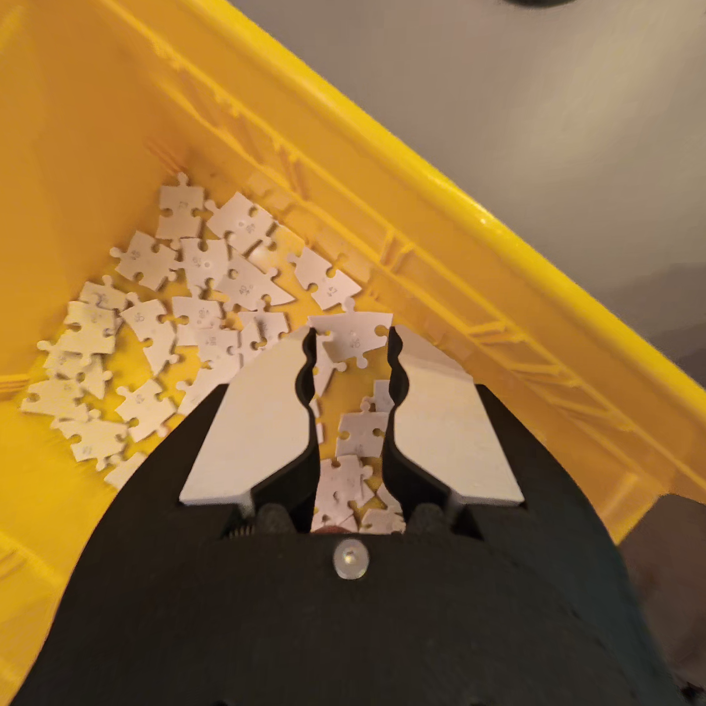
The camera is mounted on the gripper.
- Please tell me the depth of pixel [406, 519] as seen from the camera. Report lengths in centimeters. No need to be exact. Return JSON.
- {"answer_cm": 16}
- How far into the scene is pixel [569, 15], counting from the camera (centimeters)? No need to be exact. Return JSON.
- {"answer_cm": 16}
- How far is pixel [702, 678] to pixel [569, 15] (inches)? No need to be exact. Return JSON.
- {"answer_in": 17}
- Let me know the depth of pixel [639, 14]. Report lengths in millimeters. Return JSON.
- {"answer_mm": 163}
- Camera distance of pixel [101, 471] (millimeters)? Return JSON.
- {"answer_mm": 175}
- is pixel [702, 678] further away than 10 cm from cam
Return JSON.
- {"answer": true}
